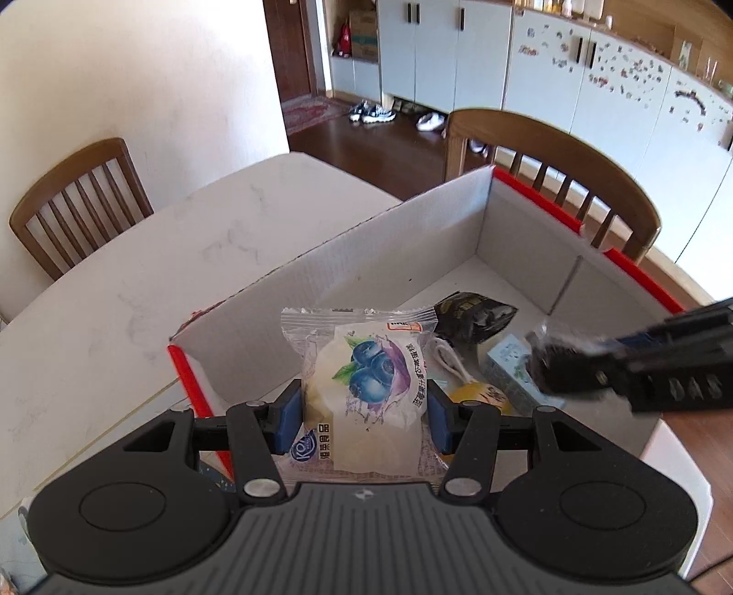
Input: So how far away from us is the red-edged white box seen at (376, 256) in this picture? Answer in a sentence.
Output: Seen from the camera, the red-edged white box seen at (376, 256) lies at a depth of 241mm.
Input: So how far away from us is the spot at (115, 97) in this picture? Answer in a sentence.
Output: Seen from the camera, the spot at (115, 97) lies at a depth of 653mm.
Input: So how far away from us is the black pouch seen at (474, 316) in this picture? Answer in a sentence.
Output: Seen from the camera, the black pouch seen at (474, 316) lies at a depth of 244mm.
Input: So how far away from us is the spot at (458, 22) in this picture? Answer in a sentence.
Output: Seen from the camera, the spot at (458, 22) lies at a depth of 1354mm.
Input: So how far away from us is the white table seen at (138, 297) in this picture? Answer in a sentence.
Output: Seen from the camera, the white table seen at (138, 297) lies at a depth of 335mm.
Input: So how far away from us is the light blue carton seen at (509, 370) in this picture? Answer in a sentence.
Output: Seen from the camera, the light blue carton seen at (509, 370) lies at a depth of 226mm.
